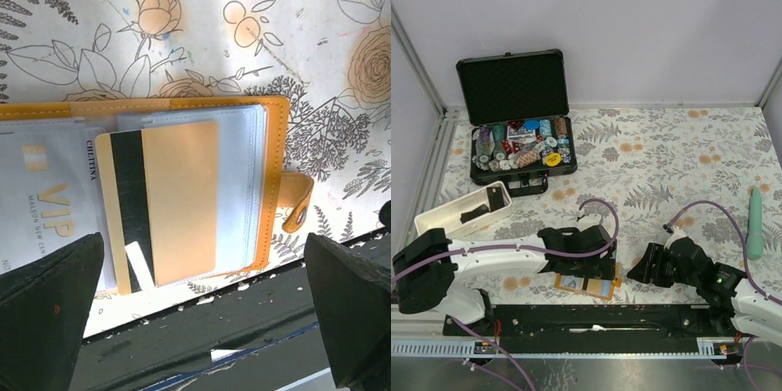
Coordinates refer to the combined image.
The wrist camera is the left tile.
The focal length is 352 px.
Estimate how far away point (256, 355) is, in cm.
25.4
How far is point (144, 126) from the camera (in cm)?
15.6
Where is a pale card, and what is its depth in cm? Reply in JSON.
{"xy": [26, 204], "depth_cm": 16.0}
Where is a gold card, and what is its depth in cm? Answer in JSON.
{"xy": [177, 195], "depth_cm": 17.7}
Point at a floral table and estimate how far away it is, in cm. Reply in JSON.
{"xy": [320, 32], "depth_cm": 16.3}
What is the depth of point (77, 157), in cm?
15.6
